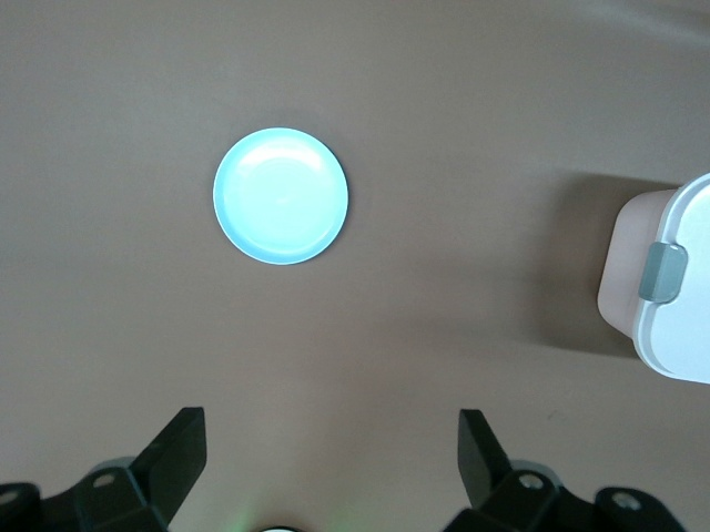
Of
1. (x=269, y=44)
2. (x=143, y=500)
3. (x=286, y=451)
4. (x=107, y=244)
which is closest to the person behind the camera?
(x=143, y=500)

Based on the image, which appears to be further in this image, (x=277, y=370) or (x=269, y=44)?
(x=277, y=370)

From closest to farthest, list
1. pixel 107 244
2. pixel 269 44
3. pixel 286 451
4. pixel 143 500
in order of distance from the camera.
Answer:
pixel 143 500
pixel 269 44
pixel 107 244
pixel 286 451

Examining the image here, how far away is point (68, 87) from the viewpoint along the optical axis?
0.584m

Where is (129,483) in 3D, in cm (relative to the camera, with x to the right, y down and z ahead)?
(-5.6, 5.2, 10.4)

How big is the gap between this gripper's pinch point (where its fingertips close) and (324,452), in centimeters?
56.4

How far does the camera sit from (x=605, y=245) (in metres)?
0.616

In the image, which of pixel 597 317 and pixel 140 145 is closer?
pixel 140 145

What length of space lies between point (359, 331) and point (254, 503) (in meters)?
0.342

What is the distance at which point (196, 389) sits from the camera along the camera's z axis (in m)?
0.662

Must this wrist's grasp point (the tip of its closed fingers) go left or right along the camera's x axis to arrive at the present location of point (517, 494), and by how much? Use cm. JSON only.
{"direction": "right", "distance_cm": 4.8}

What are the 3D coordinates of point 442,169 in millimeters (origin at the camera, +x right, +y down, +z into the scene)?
(116, -142, 599)

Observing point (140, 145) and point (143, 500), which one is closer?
point (143, 500)

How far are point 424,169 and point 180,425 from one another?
0.523 metres

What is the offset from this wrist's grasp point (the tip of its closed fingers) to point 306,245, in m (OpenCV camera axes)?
(-0.063, -0.098, 0.448)

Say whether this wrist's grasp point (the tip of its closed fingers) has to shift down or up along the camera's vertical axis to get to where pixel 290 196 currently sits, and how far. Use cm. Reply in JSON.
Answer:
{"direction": "up", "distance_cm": 16.5}

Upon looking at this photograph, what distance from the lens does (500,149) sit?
1.947 feet

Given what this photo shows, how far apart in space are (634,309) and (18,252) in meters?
0.839

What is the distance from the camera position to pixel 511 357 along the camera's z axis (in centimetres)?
64.8

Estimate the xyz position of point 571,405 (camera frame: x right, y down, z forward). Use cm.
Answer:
(33.0, 20.8, 66.1)

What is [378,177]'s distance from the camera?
1.974ft

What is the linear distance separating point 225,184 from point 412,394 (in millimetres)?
413

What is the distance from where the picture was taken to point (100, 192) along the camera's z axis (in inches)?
23.97

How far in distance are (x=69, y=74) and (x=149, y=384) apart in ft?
1.494

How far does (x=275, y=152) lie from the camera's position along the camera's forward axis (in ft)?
1.928

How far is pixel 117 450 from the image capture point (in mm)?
682

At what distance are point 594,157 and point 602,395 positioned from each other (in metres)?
0.358
